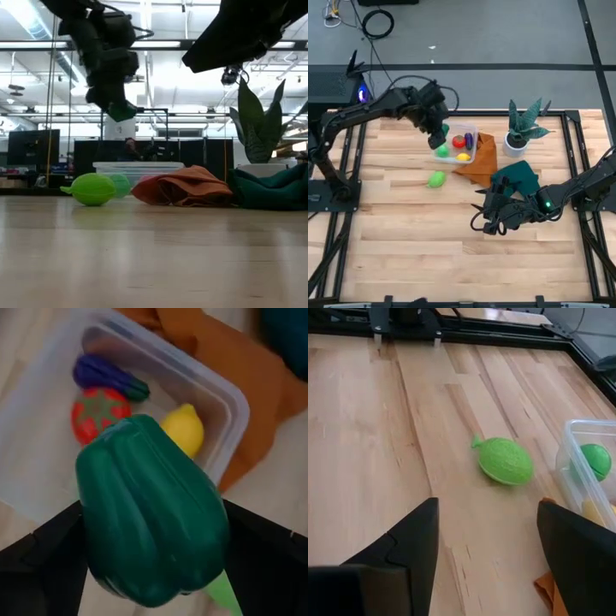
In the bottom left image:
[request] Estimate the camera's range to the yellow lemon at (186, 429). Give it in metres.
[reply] 0.241 m.
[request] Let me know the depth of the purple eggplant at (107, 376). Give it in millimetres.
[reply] 246 mm.
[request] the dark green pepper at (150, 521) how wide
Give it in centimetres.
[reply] 3.9 cm.
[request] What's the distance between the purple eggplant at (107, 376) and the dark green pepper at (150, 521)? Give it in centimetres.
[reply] 20.0 cm.
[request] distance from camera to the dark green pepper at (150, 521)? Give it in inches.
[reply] 2.8 in.
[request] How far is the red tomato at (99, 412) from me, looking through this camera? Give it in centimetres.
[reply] 22.4 cm.
